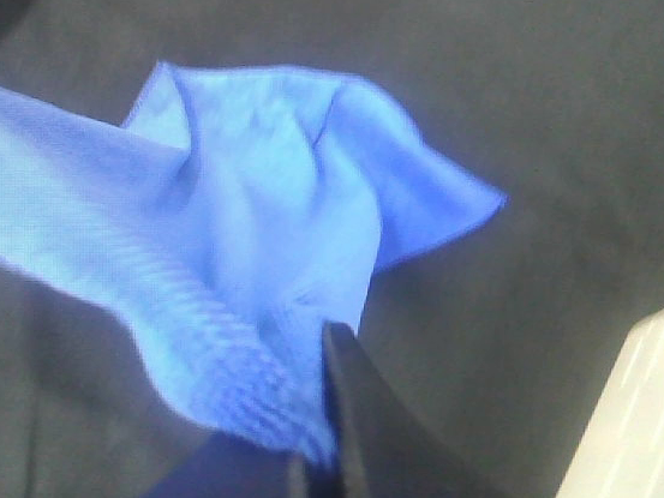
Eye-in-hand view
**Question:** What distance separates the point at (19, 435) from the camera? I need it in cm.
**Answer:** 45.2 cm

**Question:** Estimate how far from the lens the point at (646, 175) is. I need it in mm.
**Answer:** 513 mm

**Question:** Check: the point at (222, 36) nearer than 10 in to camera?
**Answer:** No

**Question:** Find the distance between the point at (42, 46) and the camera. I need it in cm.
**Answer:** 53.1 cm

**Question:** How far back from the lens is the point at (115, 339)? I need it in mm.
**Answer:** 471 mm

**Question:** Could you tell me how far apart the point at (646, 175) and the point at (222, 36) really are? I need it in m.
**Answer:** 0.387 m

